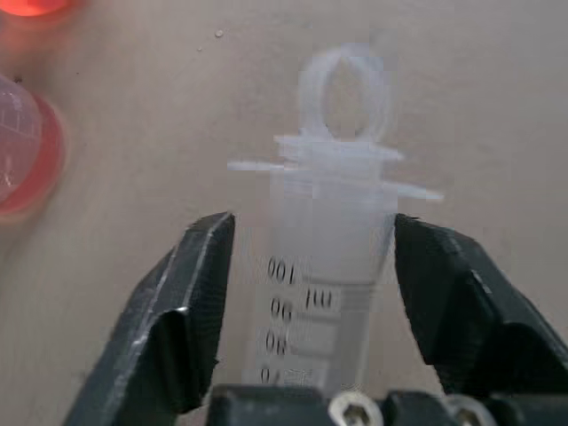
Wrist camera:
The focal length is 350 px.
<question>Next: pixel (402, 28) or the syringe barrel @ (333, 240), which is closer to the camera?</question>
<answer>The syringe barrel @ (333, 240), by the look of it.</answer>
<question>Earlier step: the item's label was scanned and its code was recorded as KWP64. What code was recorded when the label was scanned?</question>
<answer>KWP64</answer>
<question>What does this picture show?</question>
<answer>A black gripper is positioned over a translucent plastic syringe on a plain surface, with reddish objects partly visible at the left.</answer>
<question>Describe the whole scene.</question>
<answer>A large translucent plastic syringe with black markings lies on a plain beige-grey surface, between two black gripper fingers. At the left edge, a clear and red rounded object is partly in view, and something bright orange-red shows in the top left corner.</answer>
